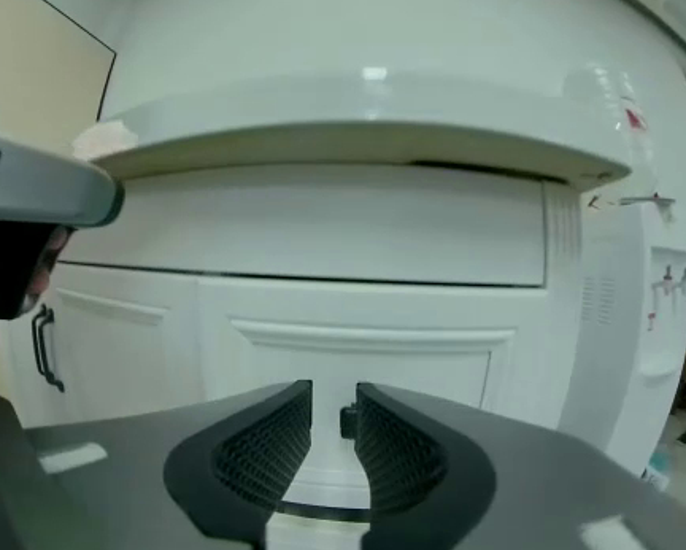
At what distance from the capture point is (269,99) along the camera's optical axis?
131 millimetres

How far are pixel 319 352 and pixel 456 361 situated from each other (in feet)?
0.35

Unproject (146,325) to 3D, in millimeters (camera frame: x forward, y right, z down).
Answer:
(189, -187, 49)

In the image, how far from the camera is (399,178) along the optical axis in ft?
0.58

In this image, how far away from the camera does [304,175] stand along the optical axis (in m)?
0.18

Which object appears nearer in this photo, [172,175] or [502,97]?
[502,97]

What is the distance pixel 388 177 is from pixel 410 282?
0.08m

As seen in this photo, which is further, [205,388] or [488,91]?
[205,388]

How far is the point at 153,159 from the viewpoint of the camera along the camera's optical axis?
15.9cm

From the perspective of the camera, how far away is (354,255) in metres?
0.18

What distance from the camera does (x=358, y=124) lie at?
13.2cm

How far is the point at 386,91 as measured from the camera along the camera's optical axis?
0.12m

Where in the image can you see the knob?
(346, 418)

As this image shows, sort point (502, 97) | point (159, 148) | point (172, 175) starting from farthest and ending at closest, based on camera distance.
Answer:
point (172, 175) → point (159, 148) → point (502, 97)

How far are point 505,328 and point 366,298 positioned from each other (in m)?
0.12

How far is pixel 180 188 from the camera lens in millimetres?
185

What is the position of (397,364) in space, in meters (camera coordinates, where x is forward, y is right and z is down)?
(0.176, 0.042, 0.069)

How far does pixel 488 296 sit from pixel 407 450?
138 millimetres
